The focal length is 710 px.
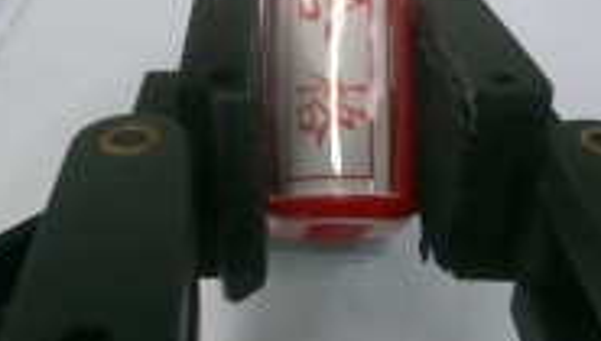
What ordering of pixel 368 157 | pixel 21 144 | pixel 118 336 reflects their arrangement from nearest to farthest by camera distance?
pixel 118 336 → pixel 368 157 → pixel 21 144

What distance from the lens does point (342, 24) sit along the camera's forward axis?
96mm

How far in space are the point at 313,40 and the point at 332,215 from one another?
0.024 m

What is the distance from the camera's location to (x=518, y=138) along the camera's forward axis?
0.083 metres

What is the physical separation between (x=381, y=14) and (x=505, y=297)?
64 millimetres

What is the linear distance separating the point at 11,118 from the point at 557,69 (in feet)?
0.354

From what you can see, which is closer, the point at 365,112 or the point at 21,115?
the point at 365,112

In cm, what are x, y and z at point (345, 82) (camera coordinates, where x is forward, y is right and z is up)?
(9.6, 0.6, 1.2)

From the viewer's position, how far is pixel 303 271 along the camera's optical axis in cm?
13.3

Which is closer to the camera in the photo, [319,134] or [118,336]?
[118,336]

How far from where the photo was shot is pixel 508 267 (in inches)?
3.62

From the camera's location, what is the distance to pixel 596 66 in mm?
142

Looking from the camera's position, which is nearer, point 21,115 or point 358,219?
point 358,219

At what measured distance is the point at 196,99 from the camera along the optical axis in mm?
84

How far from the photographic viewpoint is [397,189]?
97 millimetres

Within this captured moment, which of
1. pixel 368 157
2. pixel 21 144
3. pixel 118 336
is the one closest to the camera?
pixel 118 336

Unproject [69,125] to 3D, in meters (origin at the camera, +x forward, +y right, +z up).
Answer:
(0.134, -0.044, 0.009)

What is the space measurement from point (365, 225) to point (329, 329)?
38 mm

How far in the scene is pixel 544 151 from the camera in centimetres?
8.3

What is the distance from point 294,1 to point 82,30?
0.189 feet

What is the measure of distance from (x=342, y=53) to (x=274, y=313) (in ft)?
0.183

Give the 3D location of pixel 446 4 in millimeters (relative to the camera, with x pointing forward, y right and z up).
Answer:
(101, 21, 24)

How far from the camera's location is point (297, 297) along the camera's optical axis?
0.132 meters
